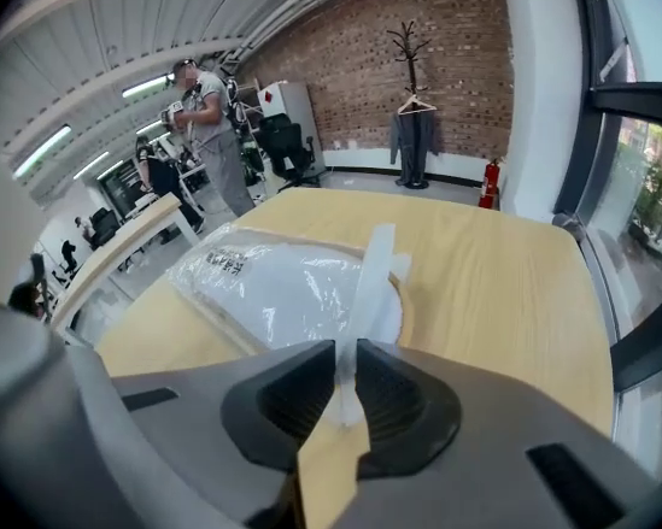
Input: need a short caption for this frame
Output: Gripper over a table in an office
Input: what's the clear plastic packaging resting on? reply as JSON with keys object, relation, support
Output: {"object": "clear plastic packaging", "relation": "on", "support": "wooden table"}
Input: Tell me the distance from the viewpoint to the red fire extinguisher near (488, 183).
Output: Close to 1.18 m.
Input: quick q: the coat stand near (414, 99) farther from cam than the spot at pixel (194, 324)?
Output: Yes.
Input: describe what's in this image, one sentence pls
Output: A gripper holds a pale strip above a light wood table with clear plastic packaging on it, in an office with people, a brick wall, a coat stand and a red fire extinguisher in the background.
